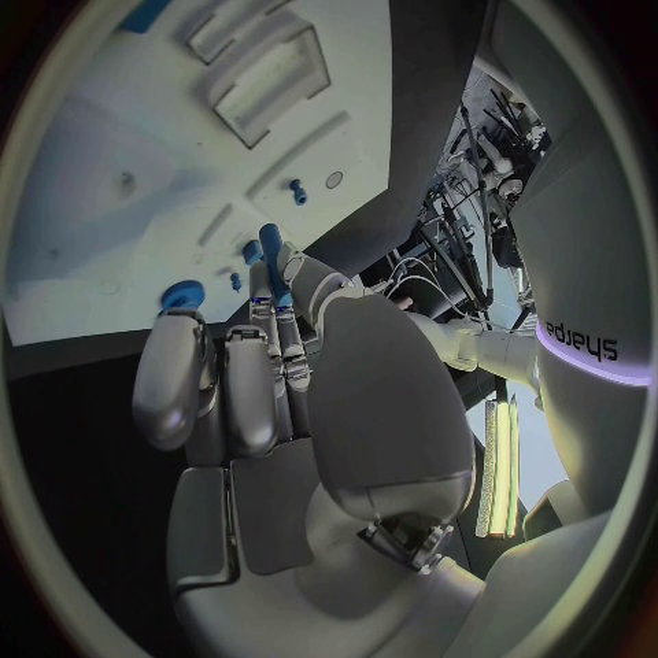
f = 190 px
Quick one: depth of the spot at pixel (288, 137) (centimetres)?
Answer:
12 cm.
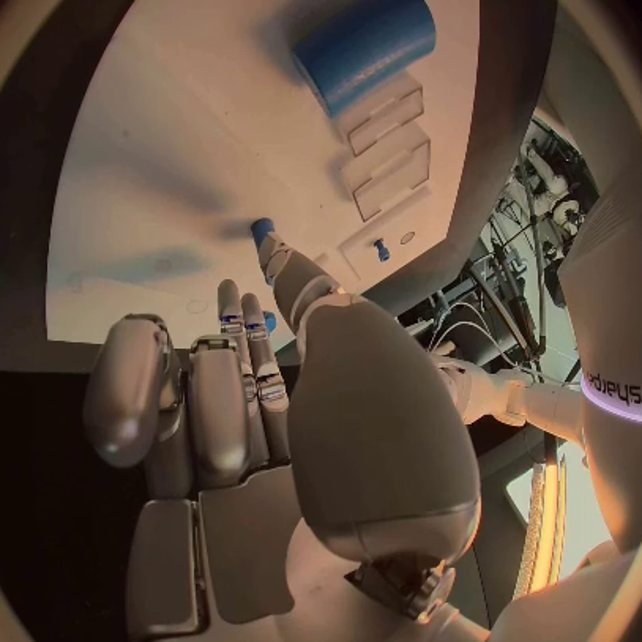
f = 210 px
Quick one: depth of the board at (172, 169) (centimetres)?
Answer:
8 cm.
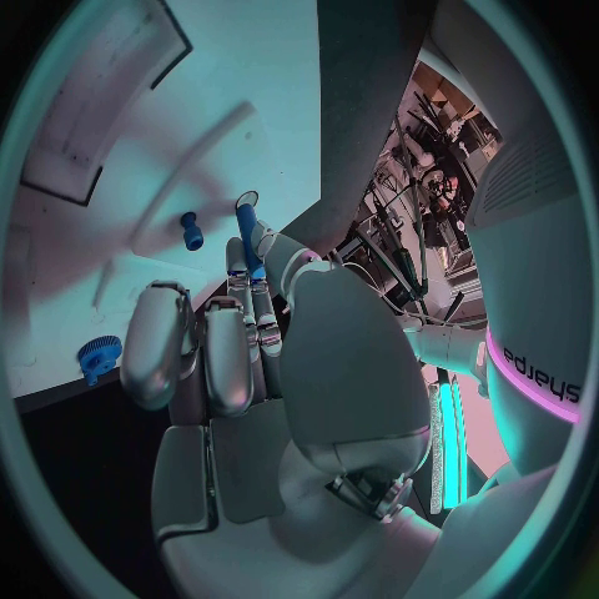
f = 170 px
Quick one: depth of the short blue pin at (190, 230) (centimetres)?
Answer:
10 cm.
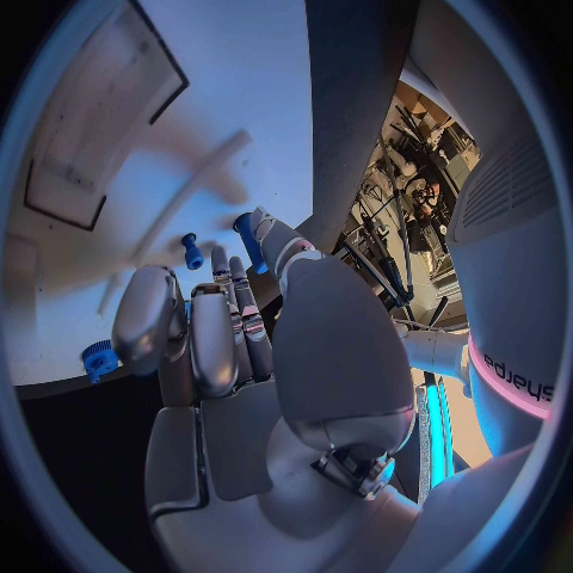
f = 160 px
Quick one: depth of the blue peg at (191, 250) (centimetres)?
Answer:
11 cm.
